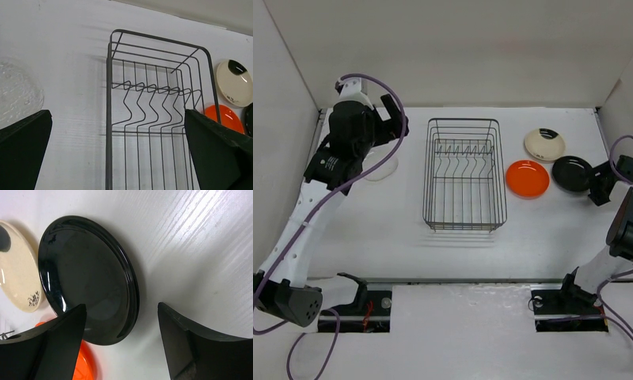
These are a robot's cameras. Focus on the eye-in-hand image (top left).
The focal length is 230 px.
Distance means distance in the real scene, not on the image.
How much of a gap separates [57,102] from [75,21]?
21.1 centimetres

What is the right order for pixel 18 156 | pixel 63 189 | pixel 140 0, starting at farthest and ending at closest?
1. pixel 140 0
2. pixel 63 189
3. pixel 18 156

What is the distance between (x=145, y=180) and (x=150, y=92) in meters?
0.21

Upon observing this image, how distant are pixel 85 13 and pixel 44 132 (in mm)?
485

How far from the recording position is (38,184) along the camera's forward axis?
415 mm

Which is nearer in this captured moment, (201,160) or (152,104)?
(201,160)

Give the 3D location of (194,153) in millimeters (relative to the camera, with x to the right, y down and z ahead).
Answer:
(38, 33, 127)

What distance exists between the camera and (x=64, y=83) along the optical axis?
48.8 cm

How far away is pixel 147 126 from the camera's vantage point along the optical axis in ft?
1.76

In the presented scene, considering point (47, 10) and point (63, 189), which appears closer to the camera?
point (63, 189)

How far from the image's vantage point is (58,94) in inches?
18.76

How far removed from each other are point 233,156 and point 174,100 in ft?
1.69

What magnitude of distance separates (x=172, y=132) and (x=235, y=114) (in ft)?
0.70

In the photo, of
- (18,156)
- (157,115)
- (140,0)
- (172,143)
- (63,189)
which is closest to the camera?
(18,156)

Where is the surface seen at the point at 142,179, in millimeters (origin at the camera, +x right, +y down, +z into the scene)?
(35, 185, 495)

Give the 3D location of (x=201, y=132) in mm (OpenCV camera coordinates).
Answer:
(38, 19, 113)

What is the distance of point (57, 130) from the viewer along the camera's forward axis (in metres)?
0.45

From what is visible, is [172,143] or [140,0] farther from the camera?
[140,0]

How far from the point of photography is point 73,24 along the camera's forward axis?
537 millimetres

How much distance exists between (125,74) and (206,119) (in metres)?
0.44

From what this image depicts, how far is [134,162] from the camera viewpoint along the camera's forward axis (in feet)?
1.64

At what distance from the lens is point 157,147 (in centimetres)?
53.2

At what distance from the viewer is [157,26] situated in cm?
64.3
